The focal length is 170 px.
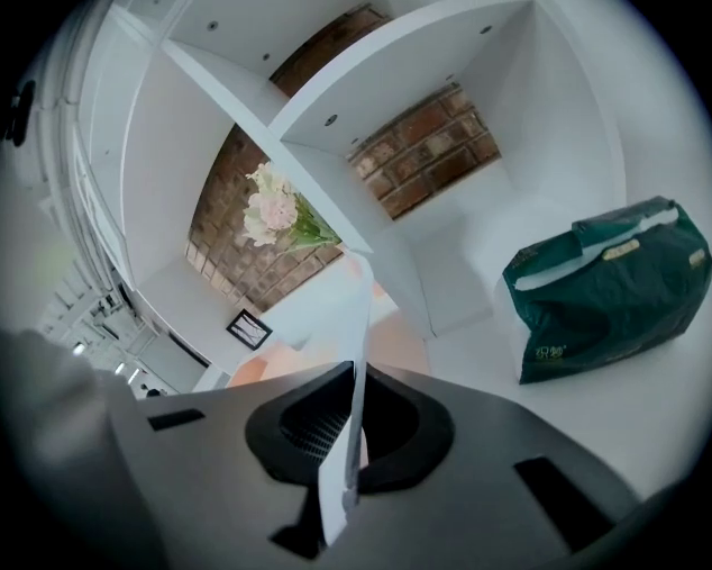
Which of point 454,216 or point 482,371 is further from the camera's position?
point 454,216

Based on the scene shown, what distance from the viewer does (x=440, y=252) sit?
0.277 metres

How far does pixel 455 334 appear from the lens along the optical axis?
170 millimetres

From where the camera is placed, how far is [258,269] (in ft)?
1.919

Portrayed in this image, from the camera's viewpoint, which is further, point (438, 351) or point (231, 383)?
point (231, 383)

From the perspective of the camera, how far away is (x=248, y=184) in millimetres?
395

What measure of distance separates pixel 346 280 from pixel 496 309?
0.339 metres

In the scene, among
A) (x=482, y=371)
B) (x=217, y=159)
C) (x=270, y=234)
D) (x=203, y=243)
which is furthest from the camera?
(x=203, y=243)

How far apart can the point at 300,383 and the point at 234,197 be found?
1.942 feet

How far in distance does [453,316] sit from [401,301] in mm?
80

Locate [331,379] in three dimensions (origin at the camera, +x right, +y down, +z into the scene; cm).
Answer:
(-1.3, 5.1, 8.4)

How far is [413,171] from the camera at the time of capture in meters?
0.327

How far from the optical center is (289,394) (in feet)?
0.209

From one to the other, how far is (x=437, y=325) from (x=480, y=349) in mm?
56

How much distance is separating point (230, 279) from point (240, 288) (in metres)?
0.061

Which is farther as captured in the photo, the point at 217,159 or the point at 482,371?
the point at 217,159

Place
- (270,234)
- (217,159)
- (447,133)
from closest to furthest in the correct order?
(270,234) → (447,133) → (217,159)

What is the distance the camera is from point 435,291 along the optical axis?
0.751ft

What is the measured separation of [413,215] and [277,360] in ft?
1.604

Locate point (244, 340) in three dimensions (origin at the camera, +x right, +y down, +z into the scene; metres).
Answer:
(-0.459, 0.229, 0.604)

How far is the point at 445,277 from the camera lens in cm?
23.4

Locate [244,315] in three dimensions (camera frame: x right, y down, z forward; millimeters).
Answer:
(-449, 125, 602)

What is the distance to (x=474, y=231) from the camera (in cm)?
24.9
